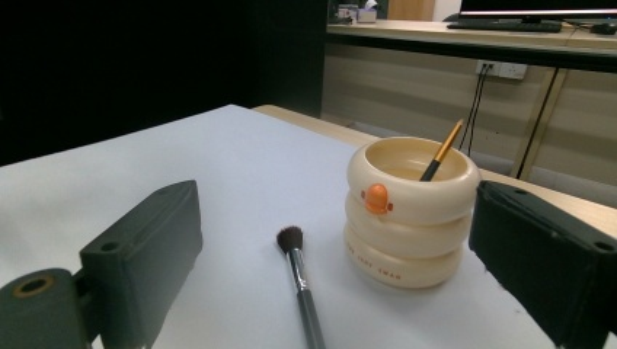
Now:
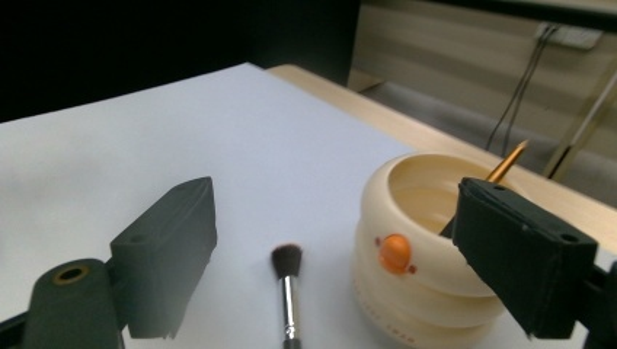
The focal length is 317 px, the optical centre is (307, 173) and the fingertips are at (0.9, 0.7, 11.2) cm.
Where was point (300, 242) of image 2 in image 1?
[300, 225]
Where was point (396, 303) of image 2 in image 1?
[383, 245]
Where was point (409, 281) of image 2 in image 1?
[389, 221]
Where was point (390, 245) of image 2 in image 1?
[372, 192]
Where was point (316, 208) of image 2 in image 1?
[309, 204]
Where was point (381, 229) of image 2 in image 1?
[364, 185]
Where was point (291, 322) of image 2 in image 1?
[300, 279]
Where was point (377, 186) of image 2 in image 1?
[357, 161]
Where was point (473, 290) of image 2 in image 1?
[443, 215]
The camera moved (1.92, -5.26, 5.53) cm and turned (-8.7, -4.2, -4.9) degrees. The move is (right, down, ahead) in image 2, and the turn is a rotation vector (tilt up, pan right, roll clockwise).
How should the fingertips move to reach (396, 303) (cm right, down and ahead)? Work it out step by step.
Same point in image 1: (383, 245)
Lens distortion: small
Corrected for the turn = (383, 245) rotated by (8.7, 4.2, 4.9) degrees = (401, 204)
Shift in y = 204 - 303 = -99 px
Pixels from centre = 204 - 173 = 31 px
Depth = (focal length * move down - pixels from centre * move ahead) / shift = (317 * (-5.26) - 31 * 5.53) / (-99) = (-1667.42 - 171.43) / (-99) = -1838.85 / (-99) = 18.6 cm
Right of the camera = (x - centre x) * depth / focal length = (396 - 307) * 18.6 / 317 = 5.2 cm
Down from the camera = (y - centre y) * depth / focal length = (303 - 173) * 18.6 / 317 = 7.6 cm
From the fingertips = (right, down, depth) - fingertips = (5.2, 7.6, 18.6) - (0.9, 0.7, 11.2) = (4.3, 6.9, 7.4) cm
Would closing now pinch that exact spot? no
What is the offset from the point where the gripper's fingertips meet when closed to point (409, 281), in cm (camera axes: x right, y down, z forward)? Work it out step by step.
Same point in image 1: (389, 221)
Lens distortion: small
Corrected for the turn = (389, 221) rotated by (8.7, 4.2, 4.9) degrees = (411, 181)
Shift in y = 181 - 281 = -100 px
Pixels from centre = 181 - 173 = 8 px
Depth = (focal length * move down - pixels from centre * move ahead) / shift = (317 * (-5.26) - 8 * 5.53) / (-100) = (-1667.42 - 44.24) / (-100) = -1711.66 / (-100) = 17.1 cm
Right of the camera = (x - centre x) * depth / focal length = (409 - 307) * 17.1 / 317 = 5.5 cm
Down from the camera = (y - centre y) * depth / focal length = (281 - 173) * 17.1 / 317 = 5.8 cm
From the fingertips = (right, down, depth) - fingertips = (5.5, 5.8, 17.1) - (0.9, 0.7, 11.2) = (4.6, 5.1, 5.9) cm
Would closing now pinch that exact spot? no
